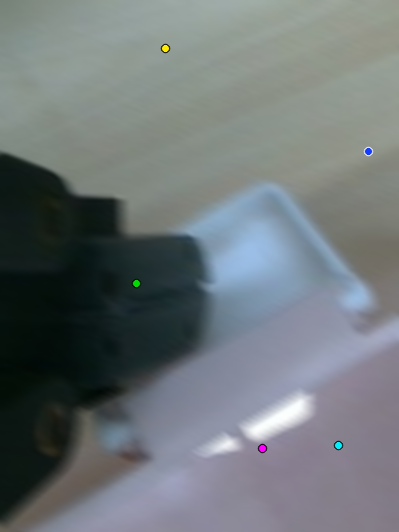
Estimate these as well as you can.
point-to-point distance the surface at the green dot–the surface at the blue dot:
15 cm
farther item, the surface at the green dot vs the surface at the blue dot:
the surface at the blue dot
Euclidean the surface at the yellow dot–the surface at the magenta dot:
14 cm
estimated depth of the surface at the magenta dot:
21 cm
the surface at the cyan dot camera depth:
21 cm
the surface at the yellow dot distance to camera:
22 cm
